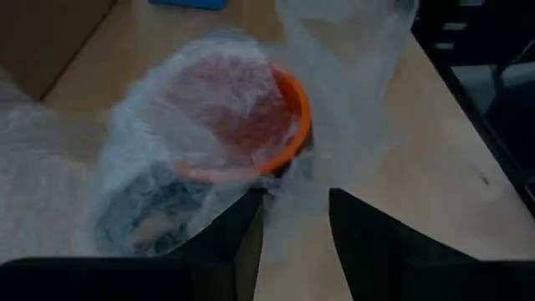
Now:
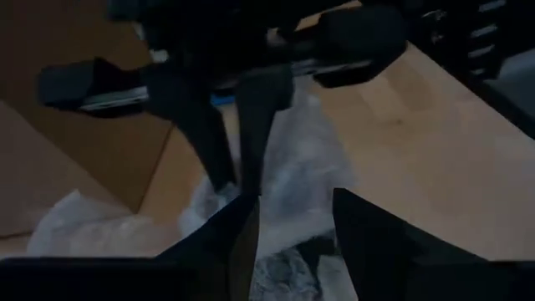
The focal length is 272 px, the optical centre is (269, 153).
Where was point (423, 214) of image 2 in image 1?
[374, 175]
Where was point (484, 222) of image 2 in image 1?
[424, 194]
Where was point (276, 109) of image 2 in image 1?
moved
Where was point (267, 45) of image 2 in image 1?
moved
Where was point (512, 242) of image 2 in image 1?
[442, 215]
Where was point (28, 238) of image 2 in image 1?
out of view
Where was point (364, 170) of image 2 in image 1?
[328, 121]
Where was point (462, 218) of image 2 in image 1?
[407, 186]
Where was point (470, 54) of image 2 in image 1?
[434, 45]
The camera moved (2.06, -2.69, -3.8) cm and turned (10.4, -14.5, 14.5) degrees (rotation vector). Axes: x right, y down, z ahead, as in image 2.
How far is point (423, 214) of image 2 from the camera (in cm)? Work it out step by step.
Same point in image 1: (374, 175)
Lens distortion: small
Corrected for the turn = (374, 175) rotated by (-10.4, 14.5, -14.5) degrees = (477, 191)
Shift in x = 477 - 423 = 54 px
Pixels from centre = 477 - 269 = 208 px
Depth = (focal length · move right - pixels from centre · move ahead) / shift = (272 · 2.06 - 208 · (-3.8)) / 54 = (560.32 - (-790.4)) / 54 = 1350.72 / 54 = 25.0 cm
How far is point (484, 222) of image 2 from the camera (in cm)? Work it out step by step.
Same point in image 1: (424, 194)
Lens distortion: small
Corrected for the turn = (424, 194) rotated by (-10.4, 14.5, -14.5) degrees = (556, 199)
Shift in x = 556 - 484 = 72 px
Pixels from centre = 556 - 269 = 287 px
Depth = (focal length · move right - pixels from centre · move ahead) / shift = (272 · 2.06 - 287 · (-3.8)) / 72 = (560.32 - (-1090.6)) / 72 = 1650.92 / 72 = 22.9 cm
